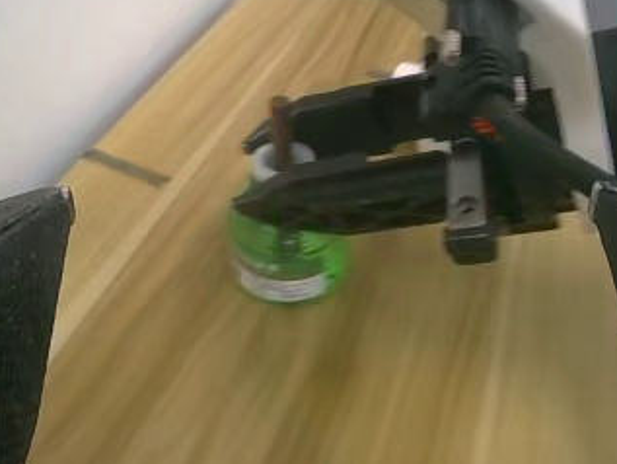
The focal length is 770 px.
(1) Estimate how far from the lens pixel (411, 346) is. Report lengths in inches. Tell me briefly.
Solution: Pixel (411, 346) is at a depth of 10.6in.
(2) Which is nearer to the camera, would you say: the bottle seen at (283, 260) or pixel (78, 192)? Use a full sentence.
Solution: Looking at the bottle seen at (283, 260) and pixel (78, 192), the camera sits closer to the bottle seen at (283, 260).
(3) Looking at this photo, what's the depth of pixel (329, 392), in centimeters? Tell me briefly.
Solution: The estimated depth of pixel (329, 392) from the camera is 25.3cm.
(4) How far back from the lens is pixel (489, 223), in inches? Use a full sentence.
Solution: Relative to the camera, pixel (489, 223) sits at a depth of 7.0in.
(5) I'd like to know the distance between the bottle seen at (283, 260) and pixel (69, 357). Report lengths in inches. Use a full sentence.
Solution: Taking depth into account, the bottle seen at (283, 260) and pixel (69, 357) are 3.2in apart.
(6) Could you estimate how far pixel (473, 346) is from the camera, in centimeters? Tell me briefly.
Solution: Along the camera's viewing axis, pixel (473, 346) is 26.9cm out.
